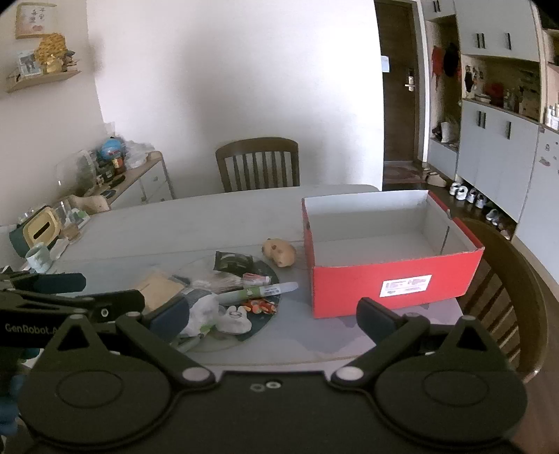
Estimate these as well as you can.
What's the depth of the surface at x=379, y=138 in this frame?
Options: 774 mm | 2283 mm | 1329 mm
1329 mm

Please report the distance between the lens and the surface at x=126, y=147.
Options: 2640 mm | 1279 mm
1279 mm

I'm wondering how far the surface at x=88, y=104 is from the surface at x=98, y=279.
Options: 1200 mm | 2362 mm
1200 mm

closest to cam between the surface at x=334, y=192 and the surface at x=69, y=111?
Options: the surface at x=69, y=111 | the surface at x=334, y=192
the surface at x=334, y=192

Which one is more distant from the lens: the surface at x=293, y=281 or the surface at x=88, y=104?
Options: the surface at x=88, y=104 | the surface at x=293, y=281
the surface at x=88, y=104

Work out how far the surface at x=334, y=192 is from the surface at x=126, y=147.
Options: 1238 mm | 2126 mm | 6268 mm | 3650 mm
1238 mm

